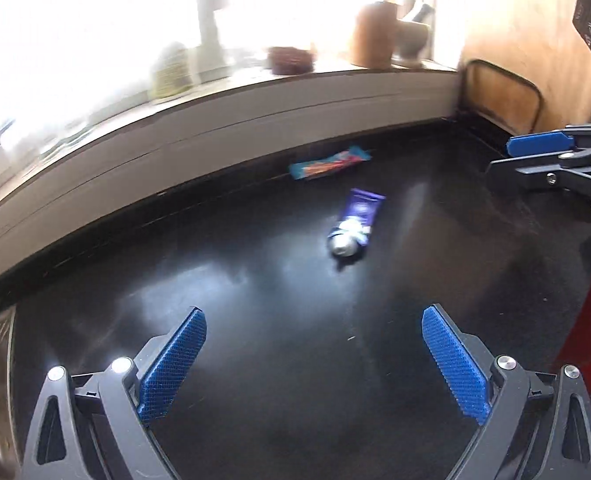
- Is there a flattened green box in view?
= nope
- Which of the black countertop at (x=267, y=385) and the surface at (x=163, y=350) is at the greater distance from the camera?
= black countertop at (x=267, y=385)
